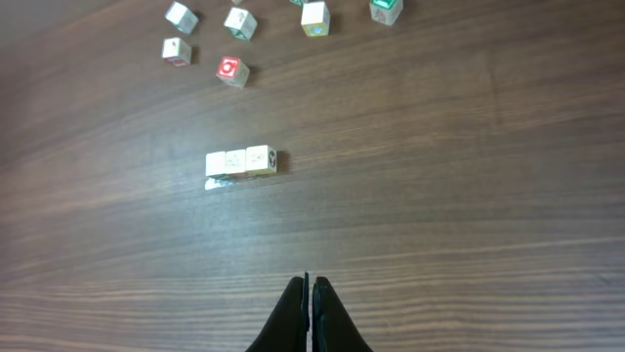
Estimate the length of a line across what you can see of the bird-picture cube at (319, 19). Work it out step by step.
Real size: about 3.6 cm
Endpoints: (302, 19), (329, 19)
Apparent size = 329 - 302 = 27 px
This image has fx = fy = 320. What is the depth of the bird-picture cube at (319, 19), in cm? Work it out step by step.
Distance = focal length * real size / apparent size = 320 * 3.6 / 27 = 42.7 cm
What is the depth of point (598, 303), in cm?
29.2
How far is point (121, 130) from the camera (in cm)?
52.3
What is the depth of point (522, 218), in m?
0.322
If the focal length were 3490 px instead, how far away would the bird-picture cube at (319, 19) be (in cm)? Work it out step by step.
Distance = focal length * real size / apparent size = 3490 * 3.6 / 27 = 465.3 cm
